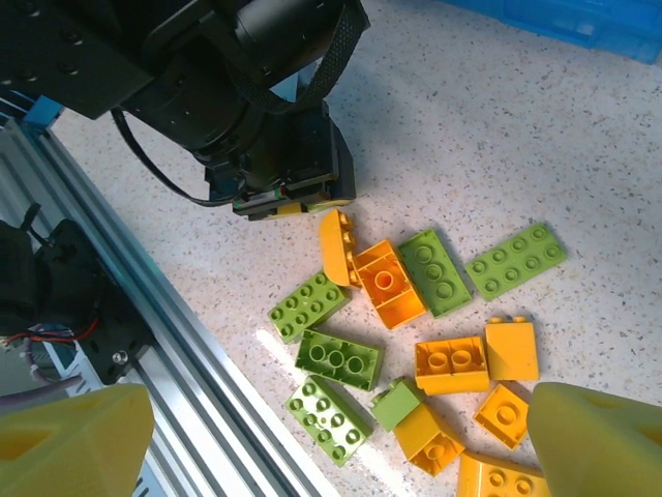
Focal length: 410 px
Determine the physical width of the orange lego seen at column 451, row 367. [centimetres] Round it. 5
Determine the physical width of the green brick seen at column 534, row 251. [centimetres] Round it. 3
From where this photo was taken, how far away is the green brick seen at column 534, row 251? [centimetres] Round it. 29
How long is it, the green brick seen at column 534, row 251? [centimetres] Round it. 6
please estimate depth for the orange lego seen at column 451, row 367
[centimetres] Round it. 28
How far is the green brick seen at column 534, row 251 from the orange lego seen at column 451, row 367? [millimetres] 102
